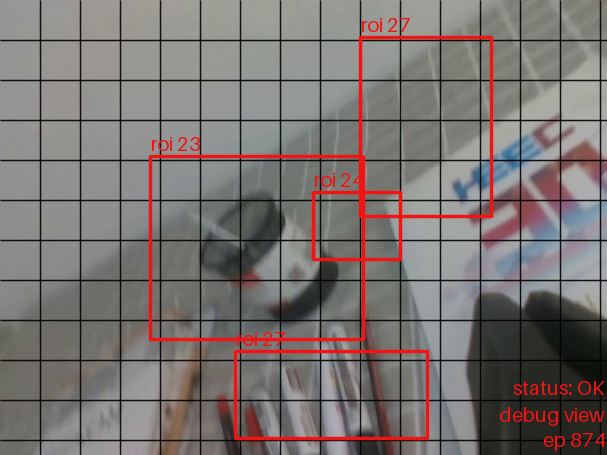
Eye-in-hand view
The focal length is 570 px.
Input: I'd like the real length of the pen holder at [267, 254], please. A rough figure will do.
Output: ~0.12 m
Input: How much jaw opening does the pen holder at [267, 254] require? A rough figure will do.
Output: ~0.08 m
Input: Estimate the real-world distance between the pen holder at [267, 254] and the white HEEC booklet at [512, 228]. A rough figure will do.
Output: ~0.20 m
